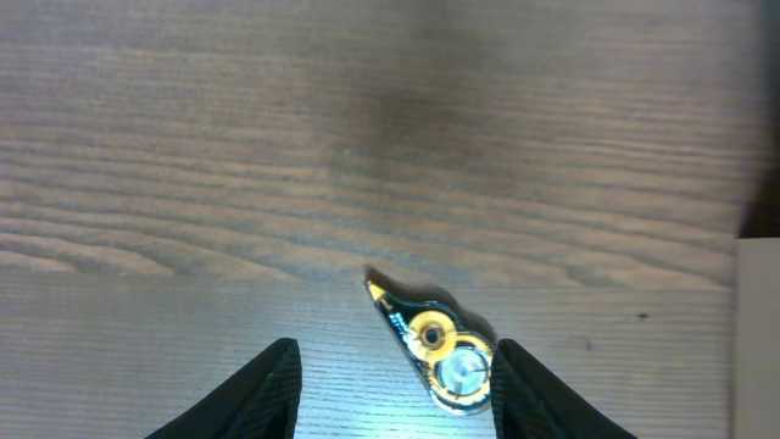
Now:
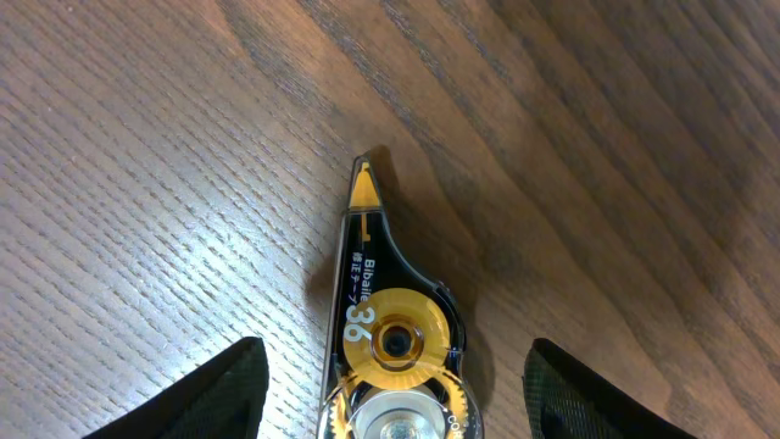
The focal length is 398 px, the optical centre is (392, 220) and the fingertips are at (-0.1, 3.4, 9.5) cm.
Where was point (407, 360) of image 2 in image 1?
[441, 340]
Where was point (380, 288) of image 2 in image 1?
[409, 321]
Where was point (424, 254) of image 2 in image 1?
[418, 296]
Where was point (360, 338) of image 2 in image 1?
[417, 346]
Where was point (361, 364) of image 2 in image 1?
[426, 356]
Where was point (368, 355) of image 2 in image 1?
[425, 350]
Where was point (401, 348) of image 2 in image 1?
[435, 337]
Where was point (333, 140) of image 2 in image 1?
[350, 282]
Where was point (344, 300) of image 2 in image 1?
[398, 335]
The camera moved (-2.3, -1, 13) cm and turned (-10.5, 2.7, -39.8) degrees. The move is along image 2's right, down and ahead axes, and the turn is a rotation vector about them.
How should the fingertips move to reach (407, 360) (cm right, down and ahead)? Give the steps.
Same point in image 1: (441, 340)
Lens distortion: small
Corrected for the turn = (441, 340) rotated by (10.5, -2.7, 39.8) degrees = (361, 266)
Parallax in y = 266 − 360 = -94 px
Pixels from centre = 266 − 220 = 46 px
Depth = (focal length × move down − pixels from centre × move ahead) ÷ parallax = (398 × (-1) − 46 × 13) ÷ (-94) = (-398 − 598) ÷ (-94) = -996 ÷ (-94) = 10.6 cm
Right of the camera = (x − centre x) × depth ÷ focal length = (407 − 392) × 10.6 ÷ 398 = 0.4 cm
Down from the camera = (y − centre y) × depth ÷ focal length = (360 − 220) × 10.6 ÷ 398 = 3.7 cm
From the fingertips = (right, down, depth) − fingertips = (0.4, 3.7, 10.6) − (-0.1, 3.4, 9.5) = (0.5, 0.3, 1.1) cm
Between the fingers? maybe
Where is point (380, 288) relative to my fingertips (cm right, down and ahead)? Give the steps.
Same point in image 1: (409, 321)
Lens distortion: small
Corrected for the turn = (409, 321) rotated by (10.5, -2.7, 39.8) degrees = (349, 233)
Parallax in y = 233 − 288 = -55 px
Pixels from centre = 233 − 220 = 13 px
Depth = (focal length × move down − pixels from centre × move ahead) ÷ parallax = (398 × (-1) − 13 × 13) ÷ (-55) = (-398 − 169) ÷ (-55) = -567 ÷ (-55) = 10.3 cm
Right of the camera = (x − centre x) × depth ÷ focal length = (380 − 392) × 10.3 ÷ 398 = -0.3 cm
Down from the camera = (y − centre y) × depth ÷ focal length = (288 − 220) × 10.3 ÷ 398 = 1.8 cm
From the fingertips = (right, down, depth) − fingertips = (-0.3, 1.8, 10.3) − (-0.1, 3.4, 9.5) = (-0.2, -1.6, 0.8) cm
Between the fingers? maybe
